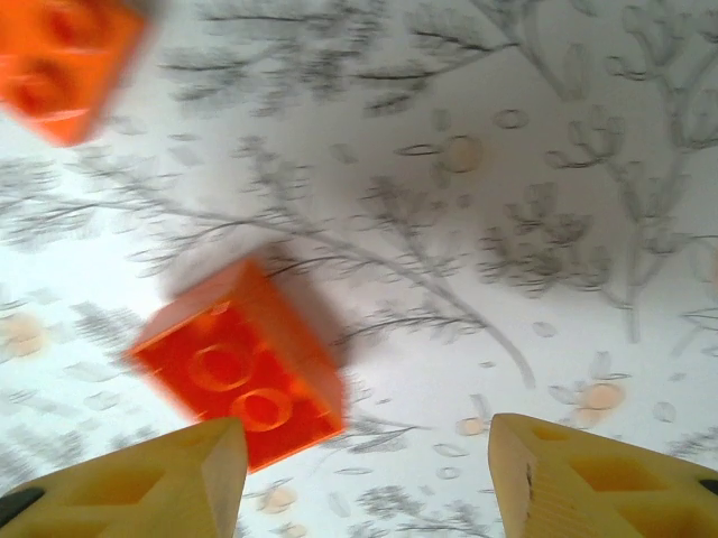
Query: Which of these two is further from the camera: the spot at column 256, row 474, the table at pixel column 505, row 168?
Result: spot at column 256, row 474
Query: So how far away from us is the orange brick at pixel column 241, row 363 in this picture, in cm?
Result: 10.5
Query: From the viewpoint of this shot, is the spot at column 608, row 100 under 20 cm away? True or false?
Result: true
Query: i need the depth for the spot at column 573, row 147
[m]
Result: 0.105
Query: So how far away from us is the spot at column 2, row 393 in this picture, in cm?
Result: 13.2
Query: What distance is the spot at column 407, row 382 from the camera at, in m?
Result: 0.135
